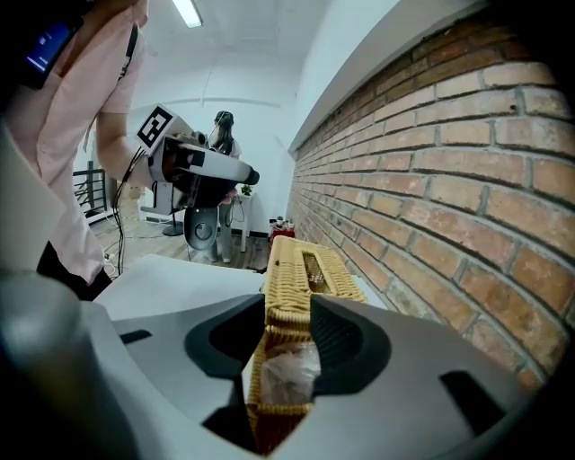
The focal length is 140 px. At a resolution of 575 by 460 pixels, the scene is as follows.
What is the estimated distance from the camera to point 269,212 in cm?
200.9

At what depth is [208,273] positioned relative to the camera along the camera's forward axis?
0.925 ft

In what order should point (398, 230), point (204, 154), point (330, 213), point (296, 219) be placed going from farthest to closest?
point (296, 219), point (330, 213), point (398, 230), point (204, 154)

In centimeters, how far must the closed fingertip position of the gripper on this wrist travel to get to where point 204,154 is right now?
17.1

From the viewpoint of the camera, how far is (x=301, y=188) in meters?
1.260

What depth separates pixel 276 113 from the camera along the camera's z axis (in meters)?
1.595

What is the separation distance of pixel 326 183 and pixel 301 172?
727 mm

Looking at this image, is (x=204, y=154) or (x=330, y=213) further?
(x=330, y=213)

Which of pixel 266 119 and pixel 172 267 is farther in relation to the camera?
pixel 266 119

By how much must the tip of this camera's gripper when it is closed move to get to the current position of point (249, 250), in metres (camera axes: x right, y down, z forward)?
(-0.505, 0.239, 1.661)

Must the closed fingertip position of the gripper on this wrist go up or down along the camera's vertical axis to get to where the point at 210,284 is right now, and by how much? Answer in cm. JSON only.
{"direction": "down", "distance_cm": 6.6}

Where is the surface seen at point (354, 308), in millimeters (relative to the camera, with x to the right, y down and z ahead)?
(43, 52, 75)

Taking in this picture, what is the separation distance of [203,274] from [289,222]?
1.111 metres

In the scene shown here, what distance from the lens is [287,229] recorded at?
4.274 feet

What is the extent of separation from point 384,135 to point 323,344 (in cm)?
50.5

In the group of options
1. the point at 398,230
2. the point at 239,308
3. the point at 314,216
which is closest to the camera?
the point at 239,308

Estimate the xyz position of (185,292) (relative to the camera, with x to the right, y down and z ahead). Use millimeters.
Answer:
(-203, 128, 218)

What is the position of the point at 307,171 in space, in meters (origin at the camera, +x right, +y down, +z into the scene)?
(0.175, -0.496, 1.113)

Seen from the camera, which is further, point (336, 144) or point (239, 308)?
point (336, 144)

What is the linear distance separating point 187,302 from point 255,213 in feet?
6.114

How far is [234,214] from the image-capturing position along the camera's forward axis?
187.8cm

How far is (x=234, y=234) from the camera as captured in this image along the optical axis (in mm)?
2043

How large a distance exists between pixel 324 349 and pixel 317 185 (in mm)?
852

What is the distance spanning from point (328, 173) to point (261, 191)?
4.494ft

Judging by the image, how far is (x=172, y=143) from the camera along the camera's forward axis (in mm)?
125

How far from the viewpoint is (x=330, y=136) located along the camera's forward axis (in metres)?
0.701

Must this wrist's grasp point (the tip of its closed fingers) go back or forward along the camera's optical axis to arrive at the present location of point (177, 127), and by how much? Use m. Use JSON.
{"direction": "forward", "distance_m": 0.025}
